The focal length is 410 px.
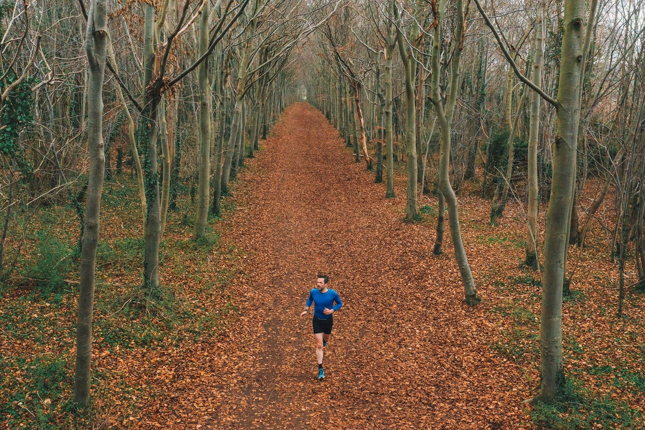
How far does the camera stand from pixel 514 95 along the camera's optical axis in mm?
25234

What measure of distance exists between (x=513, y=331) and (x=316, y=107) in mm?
75690

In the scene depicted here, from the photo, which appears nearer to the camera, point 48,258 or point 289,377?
point 289,377

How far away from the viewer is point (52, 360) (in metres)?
6.26

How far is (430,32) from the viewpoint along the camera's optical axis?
17375mm

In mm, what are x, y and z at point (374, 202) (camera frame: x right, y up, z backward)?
(2410, 587, -19031)

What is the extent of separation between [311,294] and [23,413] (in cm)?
431

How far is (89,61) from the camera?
4742 millimetres

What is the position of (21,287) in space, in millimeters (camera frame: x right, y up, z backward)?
(-6190, -1499, -8430)

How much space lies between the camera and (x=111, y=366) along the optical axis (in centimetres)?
663

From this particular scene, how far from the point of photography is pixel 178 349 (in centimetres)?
762

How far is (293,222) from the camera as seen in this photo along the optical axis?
54.9ft

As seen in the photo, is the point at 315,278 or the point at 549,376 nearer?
the point at 549,376

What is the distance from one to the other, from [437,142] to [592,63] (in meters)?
13.0

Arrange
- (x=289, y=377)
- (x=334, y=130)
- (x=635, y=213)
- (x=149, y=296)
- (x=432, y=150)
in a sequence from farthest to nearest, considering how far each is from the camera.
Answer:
(x=334, y=130) → (x=432, y=150) → (x=635, y=213) → (x=149, y=296) → (x=289, y=377)

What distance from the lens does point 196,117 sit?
51.1 ft

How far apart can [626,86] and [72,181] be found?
11295mm

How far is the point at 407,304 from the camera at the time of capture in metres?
10.0

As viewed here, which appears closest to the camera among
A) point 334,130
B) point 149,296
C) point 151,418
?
point 151,418

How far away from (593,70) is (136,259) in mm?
16022

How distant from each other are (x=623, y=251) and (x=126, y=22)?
471 inches

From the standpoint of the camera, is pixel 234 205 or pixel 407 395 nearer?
pixel 407 395

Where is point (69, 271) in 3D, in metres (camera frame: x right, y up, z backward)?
(-5.68, -1.26, -9.17)
